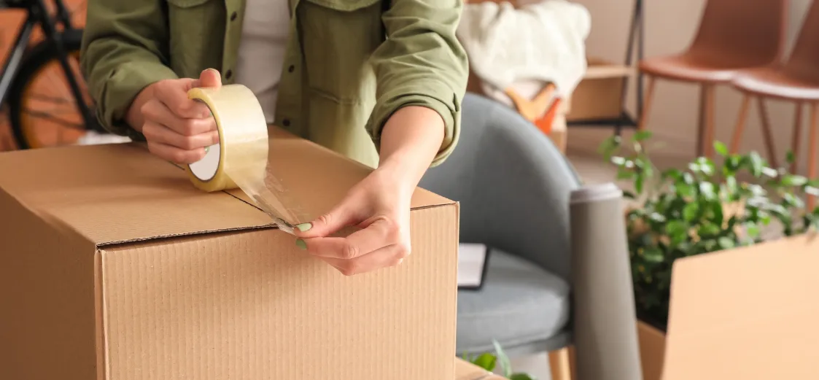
How far into the scene is the bicycle wheel at column 47, row 98, counting from the camera (m)? Answer: 4.6 metres
How far into the scene is the gray armchair at column 513, row 229, counting from the camera (m)? Answer: 3.2 metres
How far into the scene is the chair seat at column 689, row 68, counting from the camera (m)? Answer: 4.9 metres
How far into the scene is the spot at column 144, row 41, counting from the camera (m)? Answer: 2.2 metres
How far into the scene is the spot at column 499, row 20, counting from the camera (m)? Answer: 4.2 metres
How far into the scene is the spot at column 165, row 138, counting from the camera (m)? Answer: 2.0 metres
